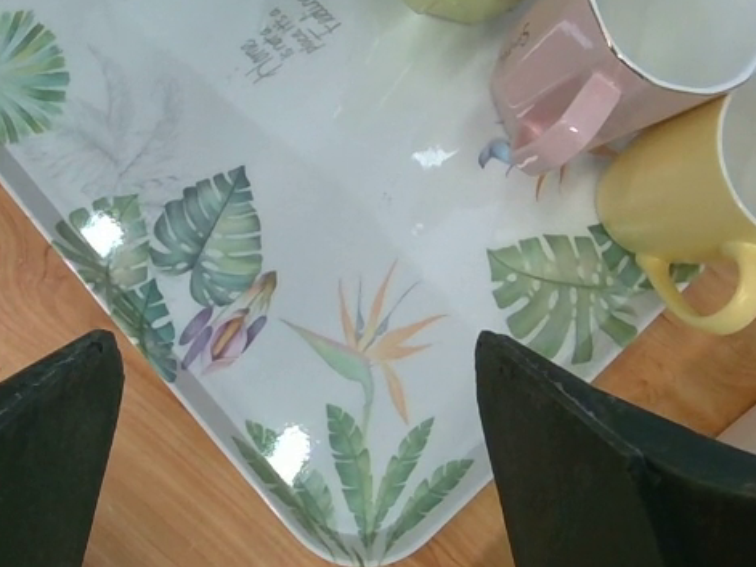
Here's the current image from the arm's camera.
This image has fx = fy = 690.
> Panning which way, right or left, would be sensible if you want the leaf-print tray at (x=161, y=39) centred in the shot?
left
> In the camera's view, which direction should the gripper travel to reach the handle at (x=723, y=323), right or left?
right
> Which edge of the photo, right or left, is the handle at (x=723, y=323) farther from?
left
